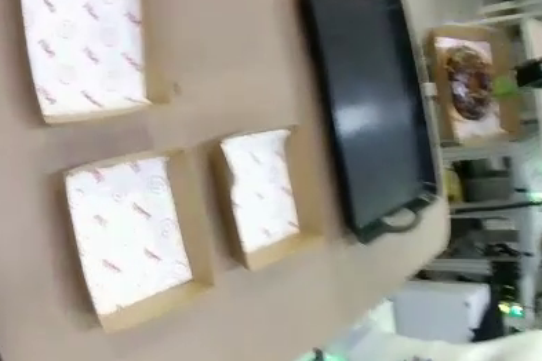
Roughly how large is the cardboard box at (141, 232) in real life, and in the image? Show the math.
Real size ≈ 15.6 cm
Opposite edges: (122, 157), (162, 315)
Size in pixels = sqrt((162 - 122)^2 + (315 - 157)^2) = 163 px
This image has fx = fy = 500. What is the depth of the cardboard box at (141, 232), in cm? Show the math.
Distance = focal length * real size / size in pixels = 500 * 15.6 / 163 = 47.9 cm
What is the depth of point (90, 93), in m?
0.428
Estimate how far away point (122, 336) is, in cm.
45.4
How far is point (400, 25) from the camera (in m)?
0.807
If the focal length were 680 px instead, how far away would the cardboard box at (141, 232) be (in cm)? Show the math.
Distance = focal length * real size / size in pixels = 680 * 15.6 / 163 = 65.1 cm
